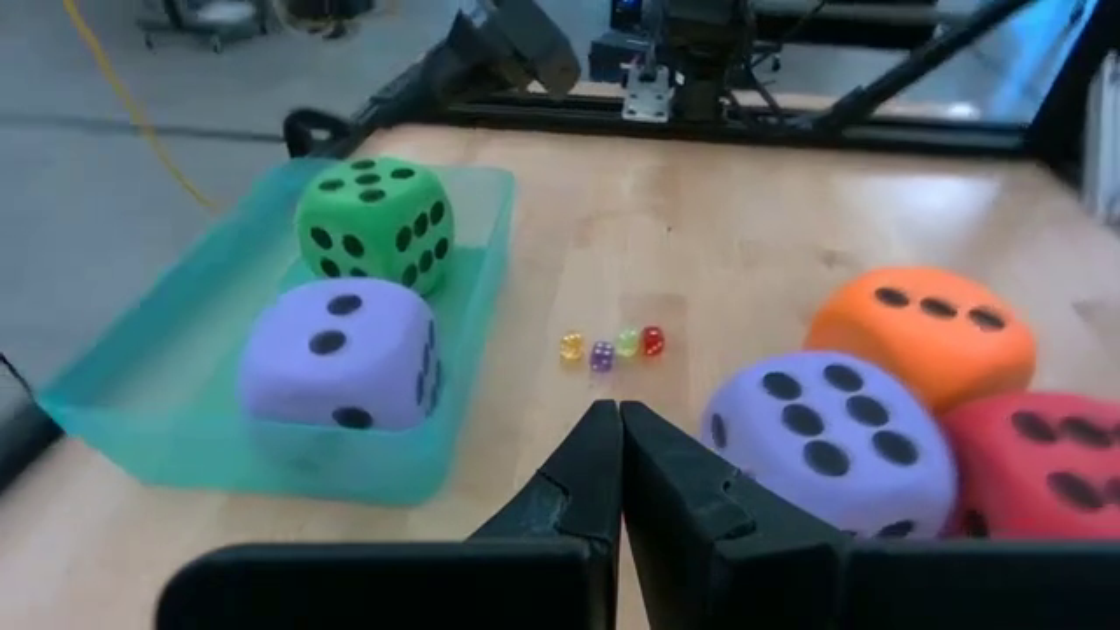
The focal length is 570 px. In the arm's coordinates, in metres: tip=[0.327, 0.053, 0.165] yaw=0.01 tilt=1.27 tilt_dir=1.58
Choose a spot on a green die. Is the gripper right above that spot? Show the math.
Green die: at (375, 219)
Going straight down, the gripper lands: below the picture
Offset right in the picture ≈ -0.126 m
Offset up in the picture ≈ 0.238 m
Picture right, in the arm's axes = (cos(yaw), sin(yaw)) = (cos(0.01), sin(0.01)) = (1.000, 0.010)
Picture up, in the arm's axes = (-sin(yaw), cos(yaw)) = (-0.010, 1.000)
Move = offset right × picture right + offset up × picture up = -0.126 × (1.000, 0.010) + 0.238 × (-0.010, 1.000) = (-0.128, 0.237) m
New position = tip + move = (0.327, 0.053) + (-0.128, 0.237) = (0.199, 0.290) m
Distance to move = √((-0.128)² + 0.237²) = 0.269 m
Lined up (within 0.02 m)? 0.269 ≥ 0.02, so no
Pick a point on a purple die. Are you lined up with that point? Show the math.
Purple die: at (338, 354)
Going straight down, the gripper lands: below the picture
Offset right in the picture ≈ -0.111 m
Offset up in the picture ≈ 0.116 m
Picture right, in the arm's axes = (cos(yaw), sin(yaw)) = (cos(0.01), sin(0.01)) = (1.000, 0.010)
Picture up, in the arm's axes = (-sin(yaw), cos(yaw)) = (-0.010, 1.000)
Move = offset right × picture right + offset up × picture up = -0.111 × (1.000, 0.010) + 0.116 × (-0.010, 1.000) = (-0.112, 0.115) m
New position = tip + move = (0.327, 0.053) + (-0.112, 0.115) = (0.215, 0.168) m
Distance to move = √((-0.112)² + 0.115²) = 0.161 m
Lined up (within 0.02 m)? 0.161 ≥ 0.02, so no
